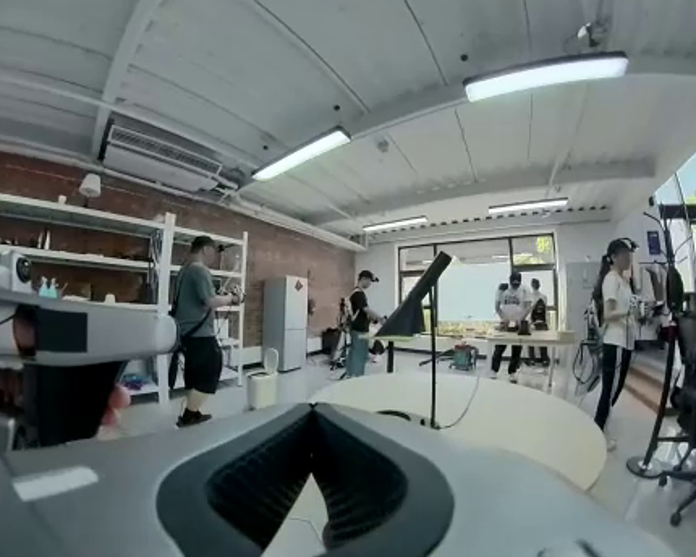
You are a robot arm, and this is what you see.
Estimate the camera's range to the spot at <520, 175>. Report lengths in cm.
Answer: Roughly 272.3 centimetres.
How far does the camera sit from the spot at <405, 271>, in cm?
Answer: The spot at <405, 271> sits about 517.2 centimetres away.
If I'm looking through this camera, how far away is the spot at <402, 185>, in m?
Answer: Roughly 3.297 metres from the viewpoint.
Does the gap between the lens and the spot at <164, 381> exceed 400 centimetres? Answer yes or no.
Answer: No
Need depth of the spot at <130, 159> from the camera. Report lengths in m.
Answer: 1.697 metres or so.
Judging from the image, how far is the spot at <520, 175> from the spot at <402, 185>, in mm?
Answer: I'd say 1553 millimetres.
